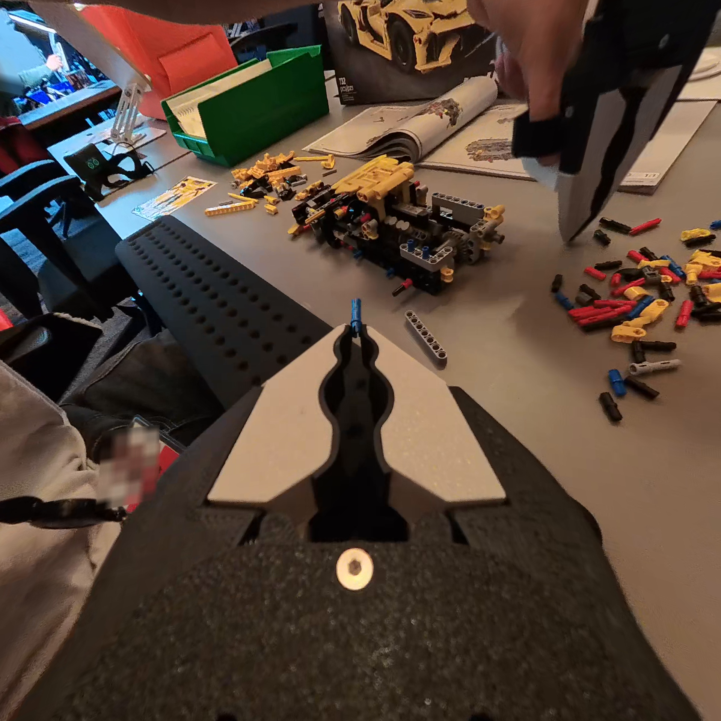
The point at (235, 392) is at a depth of 0.22 metres.
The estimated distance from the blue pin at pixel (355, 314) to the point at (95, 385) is 0.39 metres.
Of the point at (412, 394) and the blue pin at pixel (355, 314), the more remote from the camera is the blue pin at pixel (355, 314).
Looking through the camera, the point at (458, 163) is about 0.38 metres away.
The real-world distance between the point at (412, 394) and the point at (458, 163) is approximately 0.40 metres.
